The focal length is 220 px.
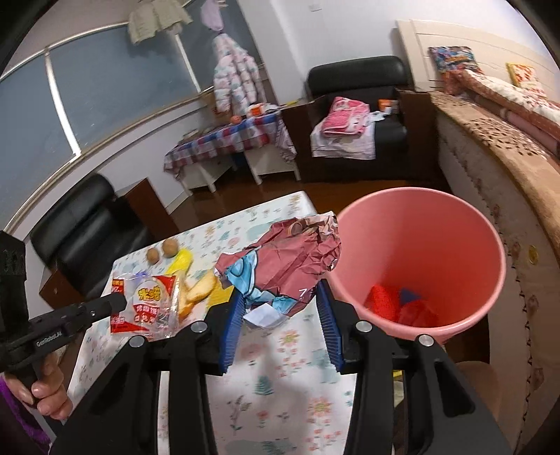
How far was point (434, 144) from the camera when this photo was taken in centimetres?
90.3

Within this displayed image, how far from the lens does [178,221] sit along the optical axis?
177.0cm

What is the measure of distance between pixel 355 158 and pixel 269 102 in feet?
3.859

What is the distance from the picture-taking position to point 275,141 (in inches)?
52.18

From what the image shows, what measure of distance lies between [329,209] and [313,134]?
1.504 ft

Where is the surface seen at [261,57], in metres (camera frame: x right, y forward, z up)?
(-0.177, 1.462, 1.542)

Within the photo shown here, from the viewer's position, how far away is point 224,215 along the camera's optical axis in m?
1.554

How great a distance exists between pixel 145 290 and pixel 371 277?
1.158 ft

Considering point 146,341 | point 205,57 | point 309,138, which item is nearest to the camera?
point 146,341

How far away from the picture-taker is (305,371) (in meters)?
0.170

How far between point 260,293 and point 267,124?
139.9cm

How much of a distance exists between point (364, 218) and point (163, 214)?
45.85 inches

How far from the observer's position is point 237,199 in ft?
5.469

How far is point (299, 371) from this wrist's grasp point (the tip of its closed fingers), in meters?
0.108

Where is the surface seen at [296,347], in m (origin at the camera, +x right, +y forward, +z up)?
(0.016, 0.195, -0.117)

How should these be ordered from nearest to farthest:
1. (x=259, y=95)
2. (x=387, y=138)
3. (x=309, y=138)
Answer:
(x=387, y=138) → (x=309, y=138) → (x=259, y=95)

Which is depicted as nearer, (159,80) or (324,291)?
(324,291)

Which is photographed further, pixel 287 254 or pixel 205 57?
pixel 205 57

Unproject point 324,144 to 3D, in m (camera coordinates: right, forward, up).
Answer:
(0.251, 1.162, 0.498)

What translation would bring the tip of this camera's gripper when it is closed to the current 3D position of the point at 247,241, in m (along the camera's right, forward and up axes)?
(-0.057, 0.232, 0.018)

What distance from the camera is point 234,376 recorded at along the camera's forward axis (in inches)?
7.32

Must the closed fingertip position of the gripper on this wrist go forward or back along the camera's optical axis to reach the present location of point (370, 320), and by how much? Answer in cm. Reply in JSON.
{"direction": "forward", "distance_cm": 2.6}

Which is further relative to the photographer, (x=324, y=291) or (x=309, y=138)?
(x=309, y=138)

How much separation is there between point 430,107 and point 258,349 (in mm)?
1258

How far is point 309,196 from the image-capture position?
1.348m

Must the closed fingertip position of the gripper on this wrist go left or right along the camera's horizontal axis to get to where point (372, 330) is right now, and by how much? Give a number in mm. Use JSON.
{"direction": "right", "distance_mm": 35}

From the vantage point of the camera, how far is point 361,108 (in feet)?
3.732
